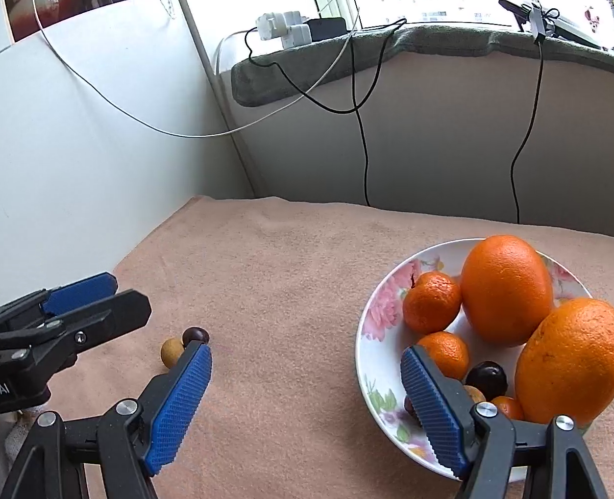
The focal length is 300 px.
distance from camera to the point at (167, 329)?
10.9 in
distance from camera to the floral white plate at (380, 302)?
7.9 in
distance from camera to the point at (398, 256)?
10.7 in
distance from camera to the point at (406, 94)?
13.9 in
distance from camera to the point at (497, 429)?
2.2 in
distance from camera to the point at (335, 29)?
15.8 in
